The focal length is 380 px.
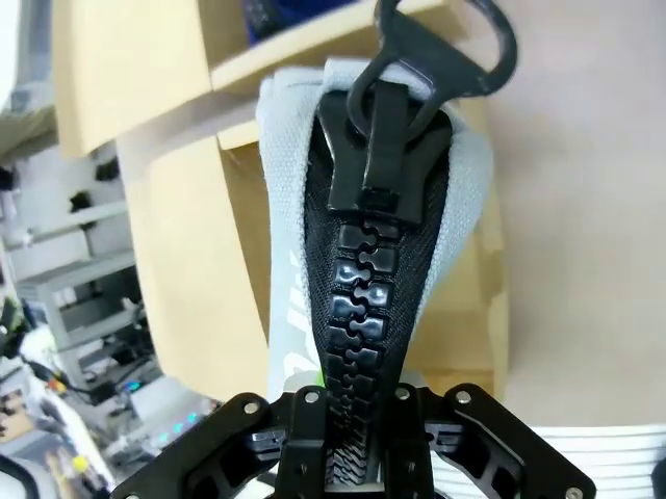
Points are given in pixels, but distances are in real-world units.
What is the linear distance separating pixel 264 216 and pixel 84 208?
7.710ft

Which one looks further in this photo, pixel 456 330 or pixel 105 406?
pixel 105 406

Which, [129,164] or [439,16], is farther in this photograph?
[129,164]

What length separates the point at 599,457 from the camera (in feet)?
0.887

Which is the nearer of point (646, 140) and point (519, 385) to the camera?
point (646, 140)

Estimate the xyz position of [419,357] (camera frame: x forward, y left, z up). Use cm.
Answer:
(33.2, -7.9, -9.2)

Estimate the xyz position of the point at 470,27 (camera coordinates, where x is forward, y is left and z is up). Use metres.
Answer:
(0.235, -0.102, 0.171)

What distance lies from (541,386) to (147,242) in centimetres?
41.4

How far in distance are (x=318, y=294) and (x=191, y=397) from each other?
219.8cm

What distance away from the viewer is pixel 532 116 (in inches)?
9.30

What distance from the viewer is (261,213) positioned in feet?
0.969

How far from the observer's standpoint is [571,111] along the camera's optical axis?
0.220 metres

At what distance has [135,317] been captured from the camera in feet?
5.873

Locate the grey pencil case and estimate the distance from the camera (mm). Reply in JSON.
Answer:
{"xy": [363, 259], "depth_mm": 89}

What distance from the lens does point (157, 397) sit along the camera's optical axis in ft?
5.916

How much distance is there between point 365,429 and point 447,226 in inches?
2.35

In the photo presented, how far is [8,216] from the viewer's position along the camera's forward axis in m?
3.156

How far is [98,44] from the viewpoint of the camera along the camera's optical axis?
0.268 metres
